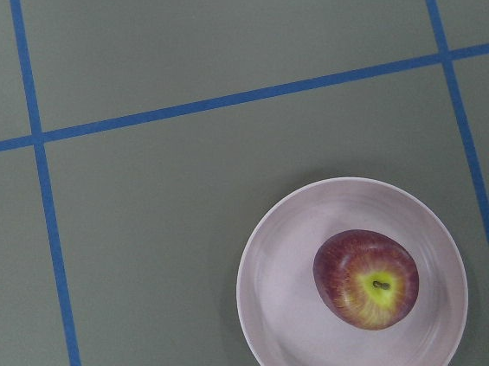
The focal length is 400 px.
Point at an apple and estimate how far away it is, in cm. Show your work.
Pixel: (366, 279)
Edge pixels: (344, 320), (386, 236)
Span in pixels = √((386 - 344)² + (320 - 236)²) = 94 px
True span ≈ 7.1 cm
Distance from the camera = focal length × true span / span in pixels = 400 × 7.1 / 94 = 30.2 cm
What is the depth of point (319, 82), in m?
0.390
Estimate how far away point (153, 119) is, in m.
0.390
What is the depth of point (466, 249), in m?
0.375
